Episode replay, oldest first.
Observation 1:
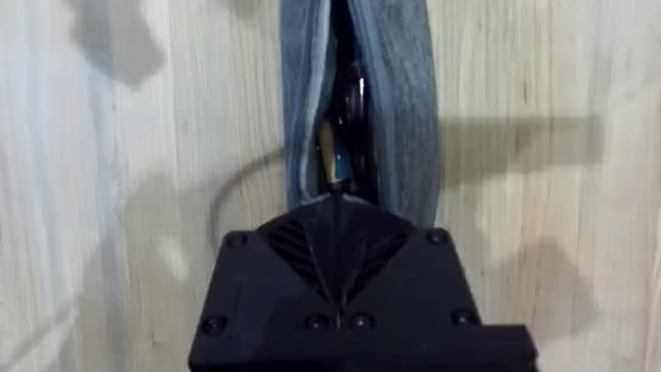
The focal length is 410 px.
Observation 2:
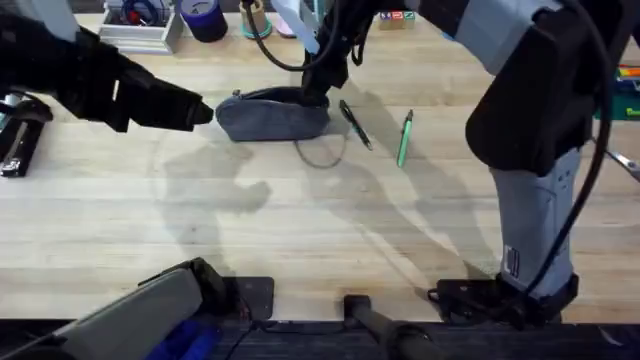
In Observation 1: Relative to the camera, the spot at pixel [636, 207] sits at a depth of 25.6 cm.
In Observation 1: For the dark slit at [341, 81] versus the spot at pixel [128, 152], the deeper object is the spot at pixel [128, 152].
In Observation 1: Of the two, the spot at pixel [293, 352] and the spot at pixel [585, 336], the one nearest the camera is the spot at pixel [293, 352].
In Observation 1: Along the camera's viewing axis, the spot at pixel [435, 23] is 25.9 cm out.
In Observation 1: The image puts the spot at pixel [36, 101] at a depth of 31.3 cm.
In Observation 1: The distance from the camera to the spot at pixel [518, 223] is 26.9 cm.
